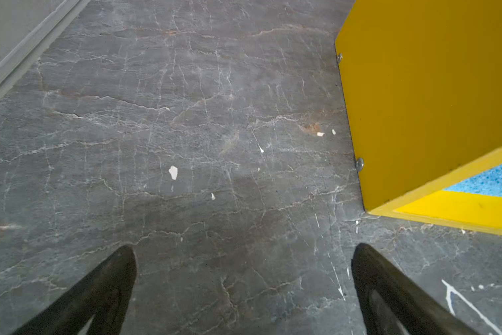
The blue sponge located at (501, 181) is positioned to the gripper's right.
The blue sponge located at (501, 181) lies ahead of the gripper tips, along the gripper axis, by 7.1 cm.
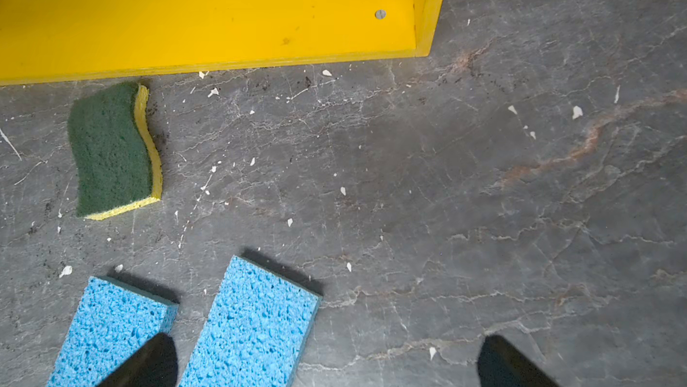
The blue sponge located at (238, 377) is positioned to the gripper's left.
The floor sponge located at (114, 152) lies ahead of the gripper tips, along the gripper axis, by 19.7 cm.
